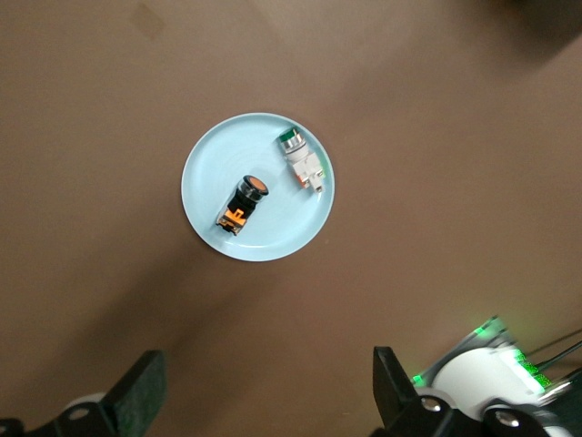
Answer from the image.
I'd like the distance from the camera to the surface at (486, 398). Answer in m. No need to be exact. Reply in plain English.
The surface at (486, 398) is at a depth of 0.53 m.
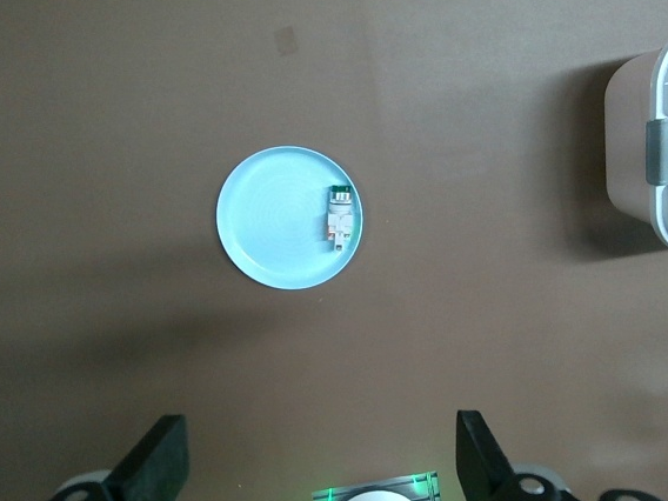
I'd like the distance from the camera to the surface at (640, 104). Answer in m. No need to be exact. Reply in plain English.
The surface at (640, 104) is at a depth of 0.45 m.
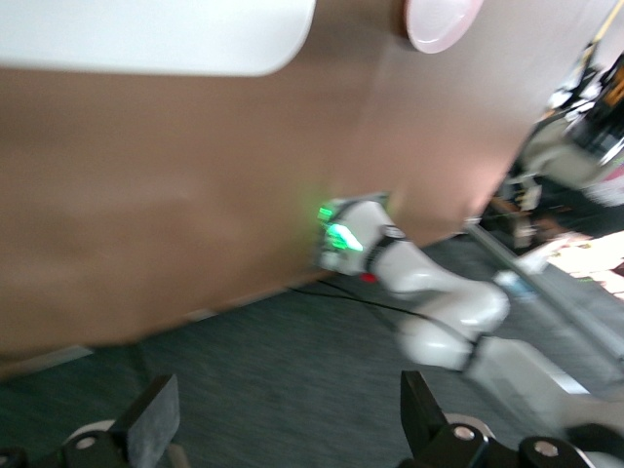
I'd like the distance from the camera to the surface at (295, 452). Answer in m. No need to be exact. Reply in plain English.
The surface at (295, 452) is at a depth of 0.75 m.
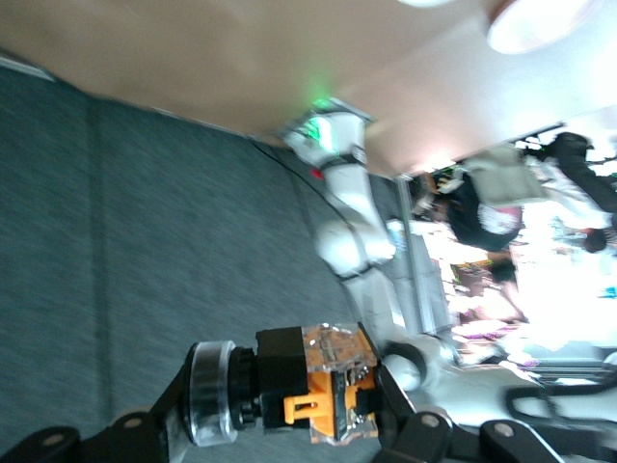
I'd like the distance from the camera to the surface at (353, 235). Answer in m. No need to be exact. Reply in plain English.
The surface at (353, 235) is at a depth of 0.87 m.
